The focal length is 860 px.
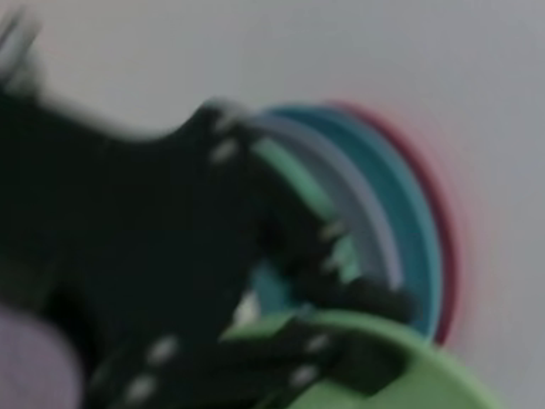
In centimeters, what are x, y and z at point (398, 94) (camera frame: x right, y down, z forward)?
(7.5, -6.6, 51.2)

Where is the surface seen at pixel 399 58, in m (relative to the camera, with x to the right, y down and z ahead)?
(0.076, -0.087, 0.509)

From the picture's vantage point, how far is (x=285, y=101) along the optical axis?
0.574m

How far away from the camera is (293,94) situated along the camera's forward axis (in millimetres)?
569

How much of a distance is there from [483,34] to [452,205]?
9.9 cm

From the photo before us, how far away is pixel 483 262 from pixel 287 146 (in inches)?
5.25

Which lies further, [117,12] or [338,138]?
[117,12]

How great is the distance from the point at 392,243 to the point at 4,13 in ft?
1.580

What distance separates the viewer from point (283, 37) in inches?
22.38

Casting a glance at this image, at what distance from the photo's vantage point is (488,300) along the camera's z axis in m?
0.493

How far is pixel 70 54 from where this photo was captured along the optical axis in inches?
28.49

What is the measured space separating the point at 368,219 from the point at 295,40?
17.0cm

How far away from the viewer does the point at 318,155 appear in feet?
1.486

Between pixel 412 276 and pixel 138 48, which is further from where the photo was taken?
pixel 138 48

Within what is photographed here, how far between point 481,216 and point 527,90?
77 millimetres

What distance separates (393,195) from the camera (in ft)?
1.494

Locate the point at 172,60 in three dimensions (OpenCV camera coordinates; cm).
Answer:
(-7.3, -10.6, 64.3)

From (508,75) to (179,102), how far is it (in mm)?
270

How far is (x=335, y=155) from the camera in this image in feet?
1.502

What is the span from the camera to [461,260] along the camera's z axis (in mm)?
497

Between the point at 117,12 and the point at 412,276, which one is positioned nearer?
the point at 412,276
